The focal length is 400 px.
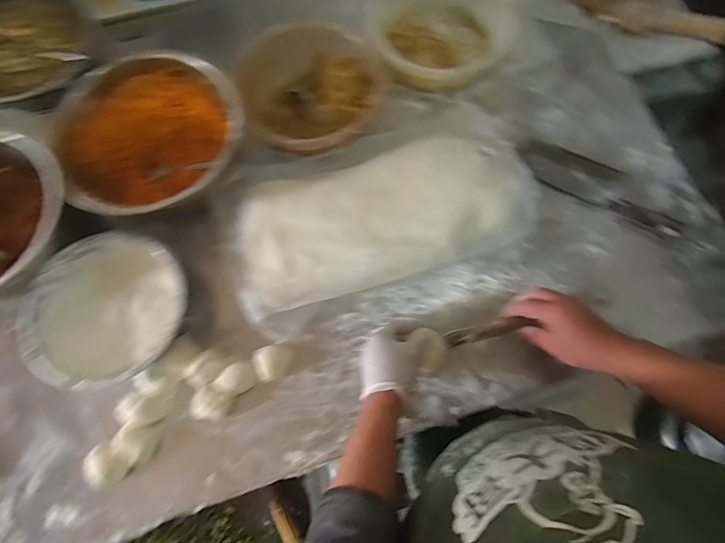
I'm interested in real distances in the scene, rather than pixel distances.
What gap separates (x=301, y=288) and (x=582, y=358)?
0.391 meters

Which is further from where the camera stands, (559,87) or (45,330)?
(559,87)

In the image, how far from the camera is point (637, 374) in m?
0.473

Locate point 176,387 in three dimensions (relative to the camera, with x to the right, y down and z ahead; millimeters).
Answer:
(-281, 175, 610)

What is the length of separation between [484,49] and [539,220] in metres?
0.325

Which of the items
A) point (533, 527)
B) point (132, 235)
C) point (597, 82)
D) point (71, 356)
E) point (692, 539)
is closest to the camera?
point (692, 539)

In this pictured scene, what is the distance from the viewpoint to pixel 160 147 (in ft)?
2.366

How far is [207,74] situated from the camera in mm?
645

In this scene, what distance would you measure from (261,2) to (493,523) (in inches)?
44.52

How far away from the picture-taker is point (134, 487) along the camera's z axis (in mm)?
580

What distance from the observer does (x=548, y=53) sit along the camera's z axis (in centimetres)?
71.6

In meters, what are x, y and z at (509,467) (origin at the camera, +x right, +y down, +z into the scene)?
(0.120, 0.160, 0.330)

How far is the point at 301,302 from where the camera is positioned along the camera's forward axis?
599 mm

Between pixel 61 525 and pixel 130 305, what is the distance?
31.9 centimetres

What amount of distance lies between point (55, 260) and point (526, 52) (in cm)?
84.7

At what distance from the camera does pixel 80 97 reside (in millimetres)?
630

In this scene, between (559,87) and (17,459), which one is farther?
(559,87)

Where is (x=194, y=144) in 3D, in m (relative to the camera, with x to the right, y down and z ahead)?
(-0.307, -0.233, 0.740)

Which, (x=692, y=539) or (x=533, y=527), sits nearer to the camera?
(x=692, y=539)

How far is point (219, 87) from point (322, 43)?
19.6 centimetres

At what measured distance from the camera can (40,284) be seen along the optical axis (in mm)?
598

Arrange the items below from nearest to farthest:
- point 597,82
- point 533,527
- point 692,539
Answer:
1. point 692,539
2. point 533,527
3. point 597,82

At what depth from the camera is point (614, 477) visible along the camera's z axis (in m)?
0.280
